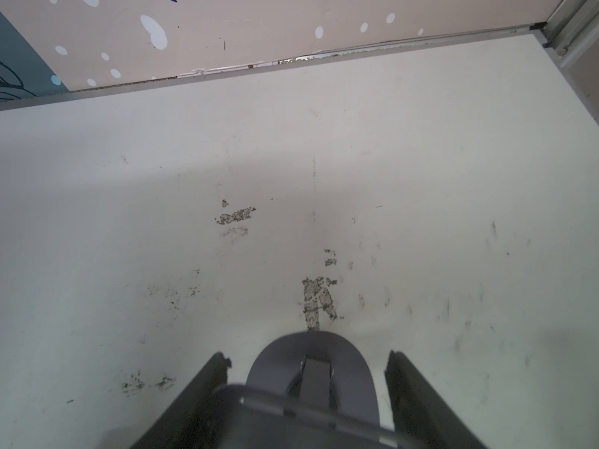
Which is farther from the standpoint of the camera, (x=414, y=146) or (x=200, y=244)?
(x=414, y=146)

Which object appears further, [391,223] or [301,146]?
[301,146]

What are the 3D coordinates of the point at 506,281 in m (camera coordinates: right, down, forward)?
(0.151, 0.039, 0.178)

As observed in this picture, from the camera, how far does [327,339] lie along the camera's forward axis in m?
0.17

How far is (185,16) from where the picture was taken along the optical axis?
242 mm

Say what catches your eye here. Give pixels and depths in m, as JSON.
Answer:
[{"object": "empty grey stand", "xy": [313, 350], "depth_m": 0.166}]

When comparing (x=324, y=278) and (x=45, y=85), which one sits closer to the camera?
(x=324, y=278)

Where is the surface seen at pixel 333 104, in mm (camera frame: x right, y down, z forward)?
(33, -108, 241)

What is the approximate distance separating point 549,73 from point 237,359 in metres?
0.38

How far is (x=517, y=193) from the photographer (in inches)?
7.93

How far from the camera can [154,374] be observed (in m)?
0.17

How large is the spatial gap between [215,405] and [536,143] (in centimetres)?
30.1

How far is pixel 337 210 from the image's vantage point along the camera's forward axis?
0.666ft

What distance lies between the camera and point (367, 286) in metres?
0.18

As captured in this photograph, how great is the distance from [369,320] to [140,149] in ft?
0.77

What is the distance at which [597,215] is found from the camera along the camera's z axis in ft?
0.63

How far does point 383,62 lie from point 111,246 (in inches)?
11.66

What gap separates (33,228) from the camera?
0.21m
